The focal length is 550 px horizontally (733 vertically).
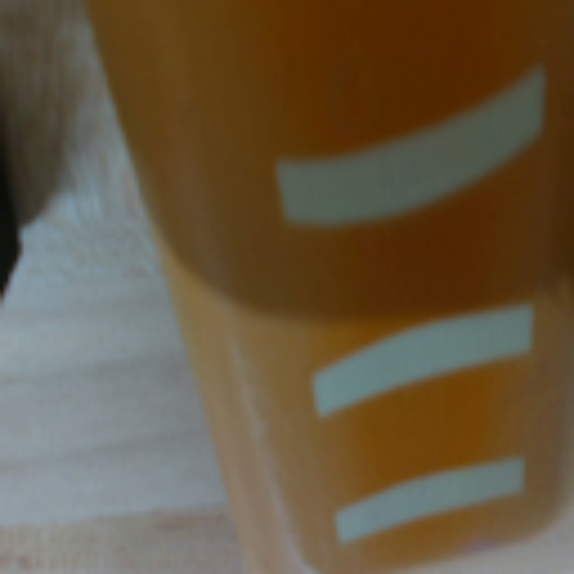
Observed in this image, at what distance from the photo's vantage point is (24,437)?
0.084 m

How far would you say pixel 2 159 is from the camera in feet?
0.219

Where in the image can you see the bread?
(338, 248)

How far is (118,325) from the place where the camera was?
0.076 meters

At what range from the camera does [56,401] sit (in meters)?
0.081

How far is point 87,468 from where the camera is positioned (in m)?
0.087

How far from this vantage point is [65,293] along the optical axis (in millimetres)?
74

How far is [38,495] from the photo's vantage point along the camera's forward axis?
0.292 feet

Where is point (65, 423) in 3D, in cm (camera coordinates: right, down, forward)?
(-3.3, 1.5, 8.3)

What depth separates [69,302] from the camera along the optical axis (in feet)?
0.245

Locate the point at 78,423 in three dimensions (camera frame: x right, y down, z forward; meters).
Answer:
(-0.031, 0.015, 0.083)
